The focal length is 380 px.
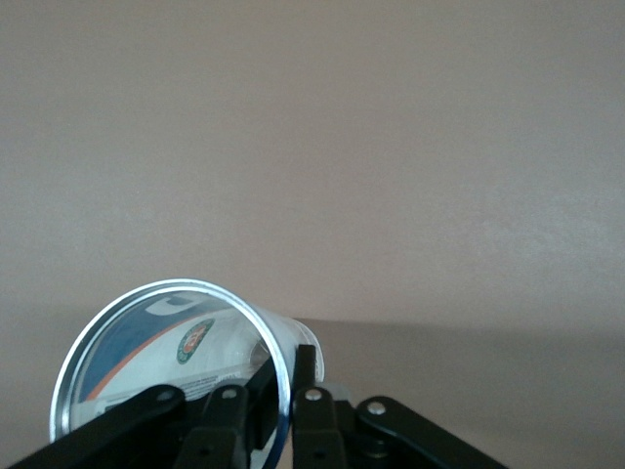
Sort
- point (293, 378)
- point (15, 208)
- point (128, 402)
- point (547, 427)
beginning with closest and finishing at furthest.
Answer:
1. point (128, 402)
2. point (293, 378)
3. point (547, 427)
4. point (15, 208)

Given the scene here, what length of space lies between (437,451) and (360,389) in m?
0.227

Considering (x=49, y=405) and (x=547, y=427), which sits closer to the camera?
(x=547, y=427)

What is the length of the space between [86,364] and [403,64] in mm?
323

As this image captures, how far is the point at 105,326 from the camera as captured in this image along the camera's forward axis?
0.143m

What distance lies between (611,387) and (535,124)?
21.9cm

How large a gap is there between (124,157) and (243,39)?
15.5 cm

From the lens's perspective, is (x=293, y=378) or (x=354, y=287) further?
(x=354, y=287)

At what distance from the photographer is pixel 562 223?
1.012ft

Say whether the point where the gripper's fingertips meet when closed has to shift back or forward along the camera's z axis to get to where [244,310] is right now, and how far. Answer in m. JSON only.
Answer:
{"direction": "back", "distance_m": 0.036}

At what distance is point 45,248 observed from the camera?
1.134 ft

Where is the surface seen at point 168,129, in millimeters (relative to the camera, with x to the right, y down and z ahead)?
(-135, -100, 346)

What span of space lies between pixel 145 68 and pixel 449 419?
0.409m

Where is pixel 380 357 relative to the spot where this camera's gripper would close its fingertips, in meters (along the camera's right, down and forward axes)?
(0.064, 0.035, 0.147)

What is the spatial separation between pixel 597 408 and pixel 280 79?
37.6cm

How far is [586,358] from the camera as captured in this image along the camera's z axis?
297mm

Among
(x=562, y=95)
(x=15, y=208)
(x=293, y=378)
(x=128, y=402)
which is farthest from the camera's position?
(x=15, y=208)

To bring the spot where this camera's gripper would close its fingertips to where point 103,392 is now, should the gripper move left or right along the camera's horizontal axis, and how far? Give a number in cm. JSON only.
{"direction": "left", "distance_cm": 7.1}

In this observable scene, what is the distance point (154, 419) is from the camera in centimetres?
10.5

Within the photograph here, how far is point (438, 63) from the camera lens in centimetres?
33.0

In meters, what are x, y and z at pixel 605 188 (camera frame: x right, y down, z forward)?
(0.239, -0.042, 0.308)

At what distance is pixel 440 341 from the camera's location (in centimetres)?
30.8

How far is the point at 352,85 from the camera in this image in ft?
1.098

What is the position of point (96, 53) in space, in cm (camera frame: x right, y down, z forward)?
(-21.0, -17.8, 35.9)

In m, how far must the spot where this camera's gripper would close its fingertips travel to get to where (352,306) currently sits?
0.159

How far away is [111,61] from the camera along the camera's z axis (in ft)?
1.171

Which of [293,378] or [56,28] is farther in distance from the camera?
[56,28]
